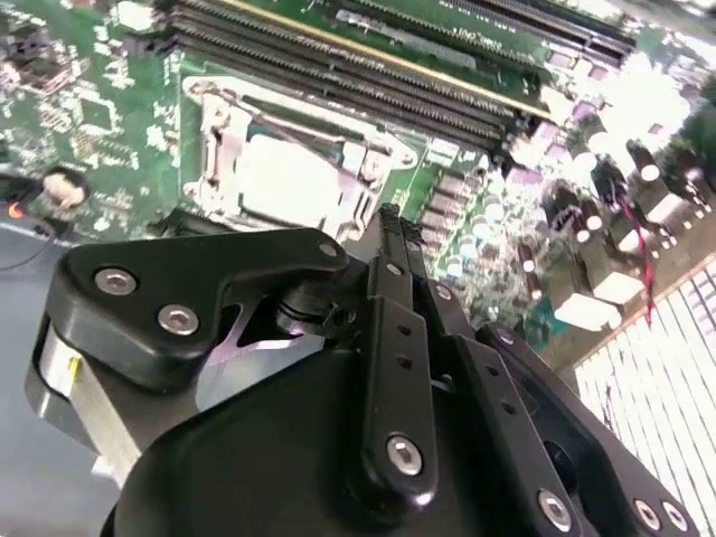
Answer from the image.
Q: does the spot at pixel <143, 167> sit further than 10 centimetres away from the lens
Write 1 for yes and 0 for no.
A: 1
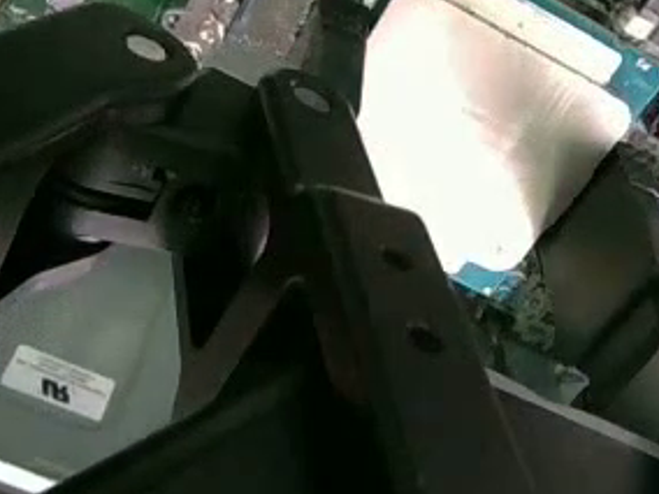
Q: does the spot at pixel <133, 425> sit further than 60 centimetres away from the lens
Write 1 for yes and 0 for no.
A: 0
